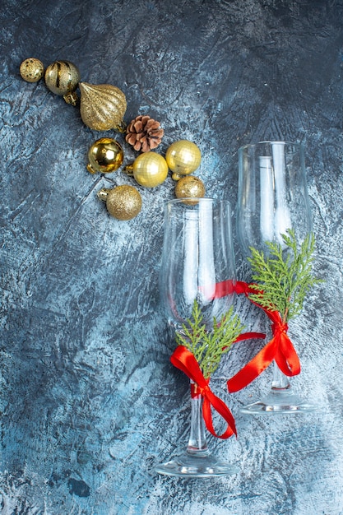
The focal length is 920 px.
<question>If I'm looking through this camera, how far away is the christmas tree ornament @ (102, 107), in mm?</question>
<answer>658 mm</answer>
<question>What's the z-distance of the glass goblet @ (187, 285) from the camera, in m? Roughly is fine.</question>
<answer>0.62 m</answer>
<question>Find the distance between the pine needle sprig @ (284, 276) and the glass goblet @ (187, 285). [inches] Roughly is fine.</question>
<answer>3 in</answer>
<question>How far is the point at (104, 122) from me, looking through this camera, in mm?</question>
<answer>664 mm</answer>
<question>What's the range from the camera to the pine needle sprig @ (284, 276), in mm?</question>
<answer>644 mm</answer>
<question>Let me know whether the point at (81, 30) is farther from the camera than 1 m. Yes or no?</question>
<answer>no</answer>
